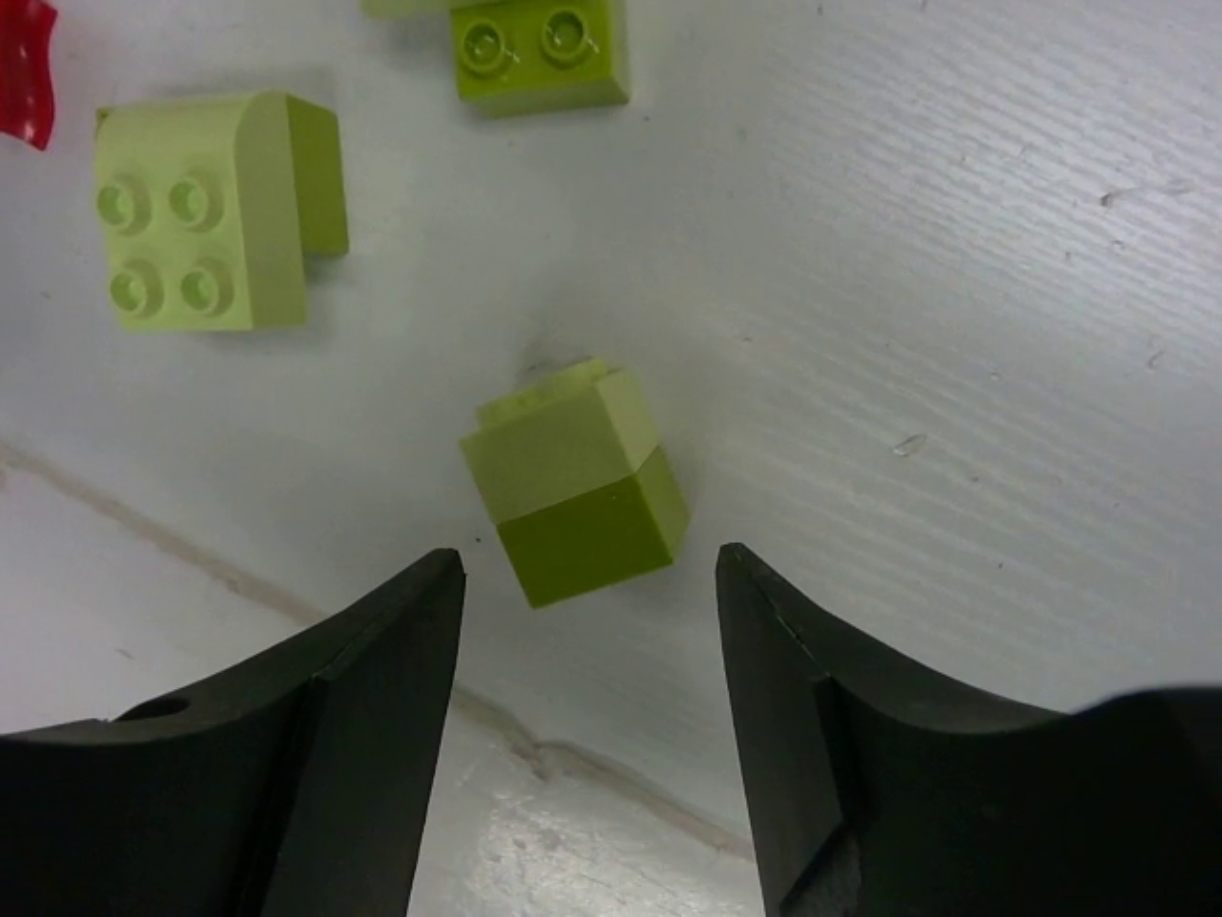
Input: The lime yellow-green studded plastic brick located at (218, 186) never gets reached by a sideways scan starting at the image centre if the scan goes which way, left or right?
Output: right
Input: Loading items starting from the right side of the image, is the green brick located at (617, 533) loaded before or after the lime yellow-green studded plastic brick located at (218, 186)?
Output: before
